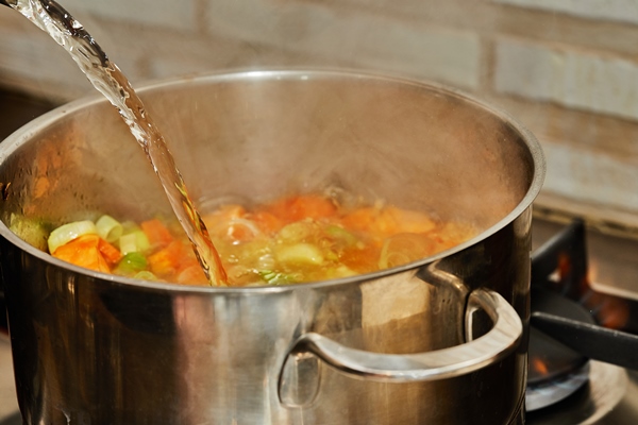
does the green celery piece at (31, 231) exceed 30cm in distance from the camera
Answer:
yes
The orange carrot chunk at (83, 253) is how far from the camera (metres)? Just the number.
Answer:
0.596
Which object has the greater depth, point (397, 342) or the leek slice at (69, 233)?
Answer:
leek slice at (69, 233)
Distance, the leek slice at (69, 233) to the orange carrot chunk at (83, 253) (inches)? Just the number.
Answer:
0.5
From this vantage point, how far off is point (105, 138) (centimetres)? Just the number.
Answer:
62.2
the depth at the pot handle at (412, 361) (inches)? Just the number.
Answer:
17.8
